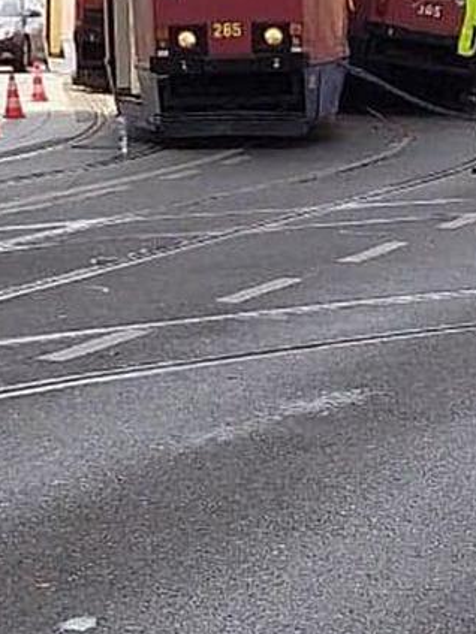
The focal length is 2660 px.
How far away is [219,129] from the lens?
26100mm

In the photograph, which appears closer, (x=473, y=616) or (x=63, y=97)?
(x=473, y=616)

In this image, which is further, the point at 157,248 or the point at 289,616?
the point at 157,248

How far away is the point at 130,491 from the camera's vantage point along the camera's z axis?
9.04 meters

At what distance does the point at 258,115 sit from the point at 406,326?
12.9 meters

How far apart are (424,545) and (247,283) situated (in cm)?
697

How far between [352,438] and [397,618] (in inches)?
109

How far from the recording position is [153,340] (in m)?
12.8

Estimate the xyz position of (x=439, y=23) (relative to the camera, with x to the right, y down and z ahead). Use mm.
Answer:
(2423, -3541, 31942)

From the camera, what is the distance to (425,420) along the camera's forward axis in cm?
1051

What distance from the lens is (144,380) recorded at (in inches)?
453

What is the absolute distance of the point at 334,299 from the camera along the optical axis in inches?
566

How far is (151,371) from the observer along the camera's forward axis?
11750mm

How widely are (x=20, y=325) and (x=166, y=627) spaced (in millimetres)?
6267

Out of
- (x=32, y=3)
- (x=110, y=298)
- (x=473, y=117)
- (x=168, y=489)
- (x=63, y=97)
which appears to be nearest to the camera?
(x=168, y=489)

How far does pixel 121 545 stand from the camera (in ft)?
26.9

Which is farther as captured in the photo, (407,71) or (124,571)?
(407,71)

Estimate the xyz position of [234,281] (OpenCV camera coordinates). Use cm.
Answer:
(-2, -20, 1519)

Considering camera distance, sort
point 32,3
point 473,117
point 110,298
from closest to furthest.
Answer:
point 110,298
point 473,117
point 32,3

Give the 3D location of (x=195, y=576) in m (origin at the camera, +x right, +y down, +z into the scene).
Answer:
(-0.12, 0.76, 7.80)

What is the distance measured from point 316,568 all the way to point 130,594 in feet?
2.08

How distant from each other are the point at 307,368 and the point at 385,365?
376 millimetres

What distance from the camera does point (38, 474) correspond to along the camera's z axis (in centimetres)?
935
